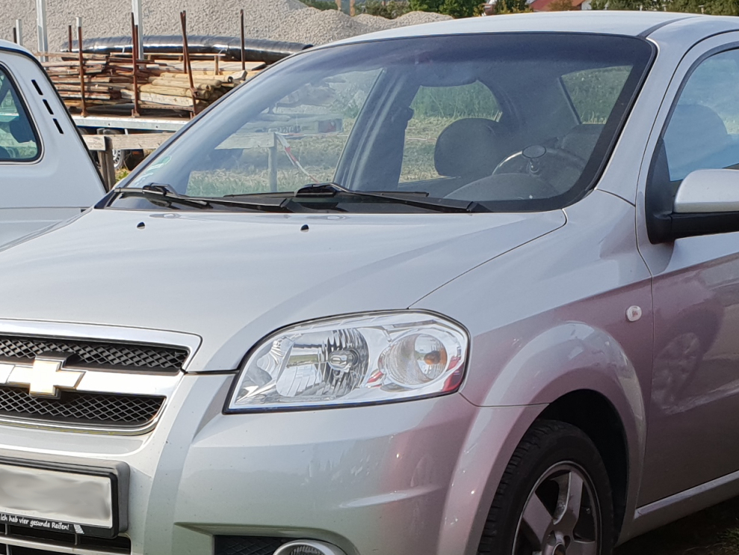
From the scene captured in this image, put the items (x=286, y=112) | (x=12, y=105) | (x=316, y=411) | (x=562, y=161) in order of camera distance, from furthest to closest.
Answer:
(x=12, y=105)
(x=286, y=112)
(x=562, y=161)
(x=316, y=411)

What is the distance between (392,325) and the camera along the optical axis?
9.97 ft

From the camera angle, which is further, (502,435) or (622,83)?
(622,83)

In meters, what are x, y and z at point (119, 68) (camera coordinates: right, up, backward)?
(-4.26, 3.57, -23.46)

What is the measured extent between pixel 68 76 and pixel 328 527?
74.6 ft

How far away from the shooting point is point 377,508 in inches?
115

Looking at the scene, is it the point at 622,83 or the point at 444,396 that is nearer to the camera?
the point at 444,396

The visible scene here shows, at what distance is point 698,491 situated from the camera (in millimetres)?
3967

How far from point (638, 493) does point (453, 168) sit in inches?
41.6

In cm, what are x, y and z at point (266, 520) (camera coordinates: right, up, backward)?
(-22, -52, -294)

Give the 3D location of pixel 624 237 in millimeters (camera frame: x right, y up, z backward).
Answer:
(674, 106, -3595)

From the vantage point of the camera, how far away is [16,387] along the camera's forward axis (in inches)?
127

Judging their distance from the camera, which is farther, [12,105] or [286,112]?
[12,105]

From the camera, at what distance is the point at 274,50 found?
25.5 metres

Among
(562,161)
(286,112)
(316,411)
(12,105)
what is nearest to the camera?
(316,411)

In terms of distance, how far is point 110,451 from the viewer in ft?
9.95

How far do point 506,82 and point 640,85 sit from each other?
0.42 metres

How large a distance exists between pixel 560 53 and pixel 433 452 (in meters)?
1.64

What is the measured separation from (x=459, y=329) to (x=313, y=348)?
329 millimetres

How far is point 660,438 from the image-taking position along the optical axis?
146 inches

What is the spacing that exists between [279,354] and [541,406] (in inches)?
24.7

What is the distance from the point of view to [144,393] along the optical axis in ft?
9.96

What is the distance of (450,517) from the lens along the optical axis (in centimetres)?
299
